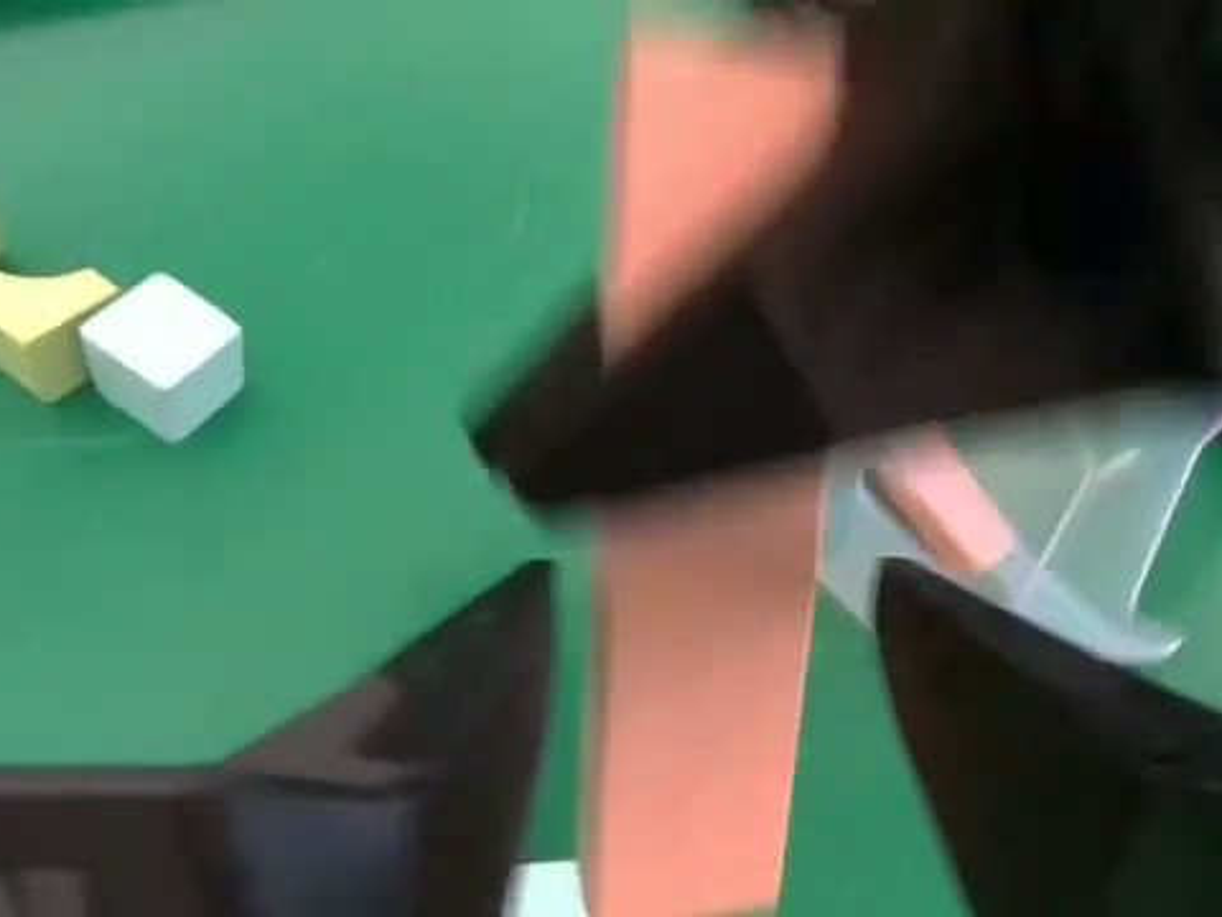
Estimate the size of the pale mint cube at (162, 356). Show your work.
Real size ≈ 4.1 cm
Opposite edges: (113, 406), (212, 307)
Apparent size = √((212 - 113)² + (406 - 307)²) = 140 px
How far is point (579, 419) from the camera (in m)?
0.092
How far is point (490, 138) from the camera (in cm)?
34.8
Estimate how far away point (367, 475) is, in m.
0.256
